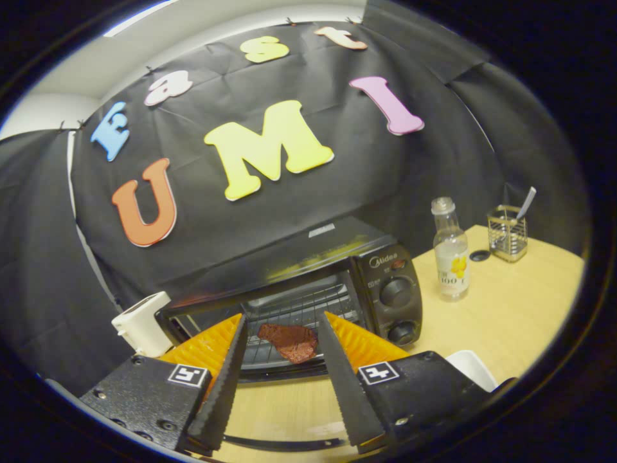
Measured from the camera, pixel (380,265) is 0.202 meters away.
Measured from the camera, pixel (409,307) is 0.213 meters away.
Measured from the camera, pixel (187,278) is 0.571 meters away.
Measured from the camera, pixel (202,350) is 0.080 meters away.
